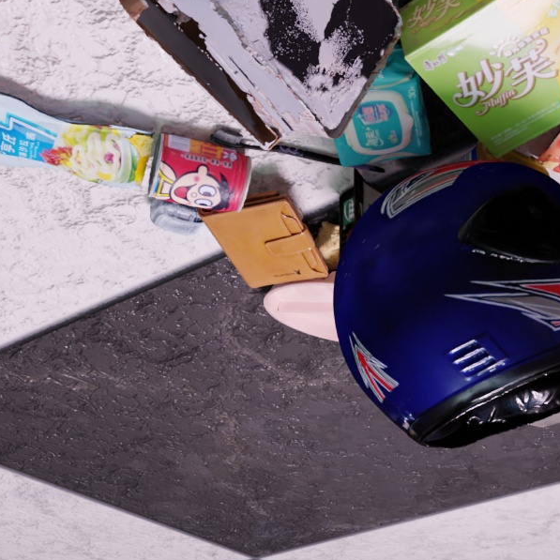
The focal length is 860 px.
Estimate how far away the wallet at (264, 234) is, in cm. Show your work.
Edge pixels: (199, 211), (329, 274)
Physical size ≈ 16.0 cm
Size in the image = √((329 - 199)² + (274 - 211)²) = 144 px
Distance = focal length × physical size / size in the image = 860 × 16.0 / 144 = 95.6 cm
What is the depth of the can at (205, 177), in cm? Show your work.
Edge pixels: (151, 164), (249, 186)
Physical size ≈ 10.2 cm
Size in the image = √((249 - 151)² + (186 - 164)²) = 100 px
Distance = focal length × physical size / size in the image = 860 × 10.2 / 100 = 87.7 cm
